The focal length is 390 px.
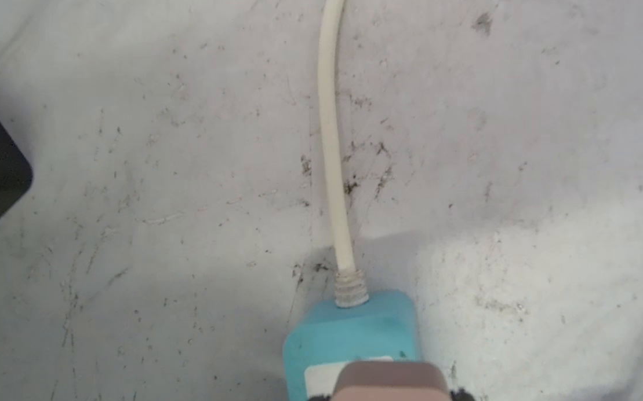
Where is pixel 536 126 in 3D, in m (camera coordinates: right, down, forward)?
(0.090, -0.029, 0.153)

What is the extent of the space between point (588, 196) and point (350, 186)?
0.101 meters

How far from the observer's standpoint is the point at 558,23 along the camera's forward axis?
14.9 centimetres

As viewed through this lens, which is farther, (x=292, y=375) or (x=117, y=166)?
(x=117, y=166)

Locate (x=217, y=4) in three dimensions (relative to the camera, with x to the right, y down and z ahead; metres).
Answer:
(-0.046, -0.084, 0.187)

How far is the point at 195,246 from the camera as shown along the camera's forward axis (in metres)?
0.193

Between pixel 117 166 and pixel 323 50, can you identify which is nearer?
pixel 323 50

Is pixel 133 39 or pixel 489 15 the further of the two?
pixel 133 39

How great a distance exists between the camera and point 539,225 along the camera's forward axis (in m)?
0.153

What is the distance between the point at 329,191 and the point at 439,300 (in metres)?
0.065

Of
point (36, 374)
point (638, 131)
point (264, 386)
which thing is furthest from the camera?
point (36, 374)

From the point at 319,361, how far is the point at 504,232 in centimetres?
8.9

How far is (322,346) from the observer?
0.146m

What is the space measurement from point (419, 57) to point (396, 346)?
111mm

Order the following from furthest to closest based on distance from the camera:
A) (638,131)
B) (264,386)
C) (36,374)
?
(36,374), (264,386), (638,131)

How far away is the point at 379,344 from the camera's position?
14.0 centimetres

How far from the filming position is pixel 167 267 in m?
0.197

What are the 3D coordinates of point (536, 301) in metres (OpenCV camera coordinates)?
(0.091, 0.040, 0.154)

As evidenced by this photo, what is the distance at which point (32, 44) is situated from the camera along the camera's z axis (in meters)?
0.212

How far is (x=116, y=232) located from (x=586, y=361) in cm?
21.7

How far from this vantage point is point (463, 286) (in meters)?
0.162

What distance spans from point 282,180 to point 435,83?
0.258 ft

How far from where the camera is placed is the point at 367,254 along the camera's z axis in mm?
173
